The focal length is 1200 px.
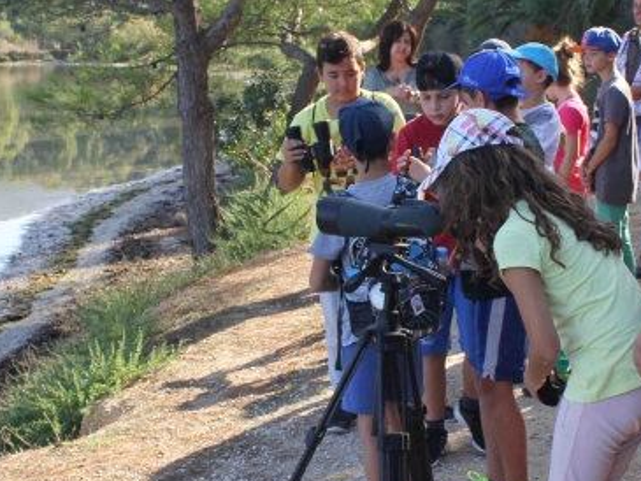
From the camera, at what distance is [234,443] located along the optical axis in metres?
6.07

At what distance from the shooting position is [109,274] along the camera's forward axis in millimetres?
15655

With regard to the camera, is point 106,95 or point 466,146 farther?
point 106,95

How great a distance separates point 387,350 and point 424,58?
162cm

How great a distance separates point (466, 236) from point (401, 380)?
0.53 metres

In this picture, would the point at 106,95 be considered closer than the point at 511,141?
No

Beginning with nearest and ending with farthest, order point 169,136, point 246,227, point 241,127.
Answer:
point 246,227, point 241,127, point 169,136

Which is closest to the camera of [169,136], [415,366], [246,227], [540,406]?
[415,366]

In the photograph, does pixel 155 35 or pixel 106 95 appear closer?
pixel 106 95

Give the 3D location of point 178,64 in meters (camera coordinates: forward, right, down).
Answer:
(12.25, -1.44, -1.79)

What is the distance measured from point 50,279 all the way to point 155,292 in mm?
4855

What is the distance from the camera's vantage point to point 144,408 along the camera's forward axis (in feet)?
23.4

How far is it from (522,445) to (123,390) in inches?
167

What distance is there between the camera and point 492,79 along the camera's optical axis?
4.06 m

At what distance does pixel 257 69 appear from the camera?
754 inches

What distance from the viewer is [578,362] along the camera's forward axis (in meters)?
2.88

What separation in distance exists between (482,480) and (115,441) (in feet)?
9.08

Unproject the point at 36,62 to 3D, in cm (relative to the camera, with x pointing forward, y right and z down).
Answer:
(7295, -1713, -1075)

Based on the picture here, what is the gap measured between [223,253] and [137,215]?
875cm

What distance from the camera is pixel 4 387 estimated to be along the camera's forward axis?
10.5m

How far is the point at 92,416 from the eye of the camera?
7.52 m

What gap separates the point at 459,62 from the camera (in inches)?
193

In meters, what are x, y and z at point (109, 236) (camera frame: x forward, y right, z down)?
(19.06, -3.32, -0.07)
